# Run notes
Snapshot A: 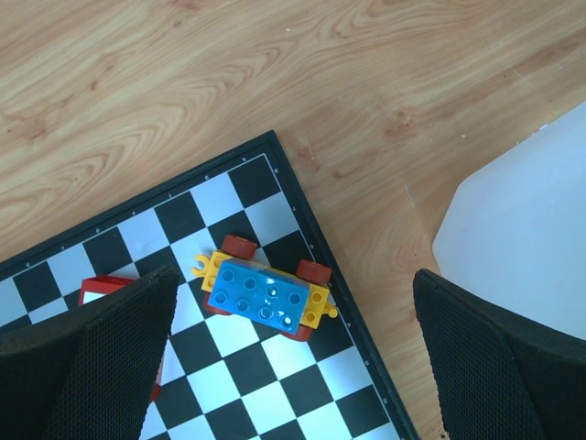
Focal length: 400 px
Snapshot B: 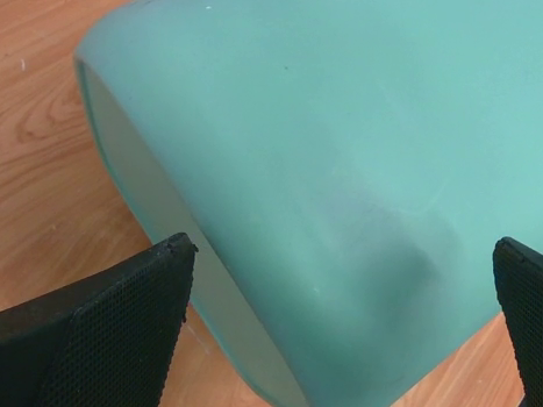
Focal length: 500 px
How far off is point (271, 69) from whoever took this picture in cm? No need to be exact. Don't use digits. sixteen centimetres
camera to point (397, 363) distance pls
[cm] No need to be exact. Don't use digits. sixteen centimetres
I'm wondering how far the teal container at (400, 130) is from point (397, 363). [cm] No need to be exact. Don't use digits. eight centimetres
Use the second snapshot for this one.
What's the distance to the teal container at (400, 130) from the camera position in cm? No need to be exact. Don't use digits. sixteen centimetres
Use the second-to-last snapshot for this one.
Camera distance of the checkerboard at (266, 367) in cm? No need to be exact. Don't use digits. thirty-three centimetres
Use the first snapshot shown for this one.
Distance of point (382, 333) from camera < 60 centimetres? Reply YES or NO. YES
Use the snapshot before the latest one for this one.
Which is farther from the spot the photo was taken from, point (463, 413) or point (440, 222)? point (440, 222)
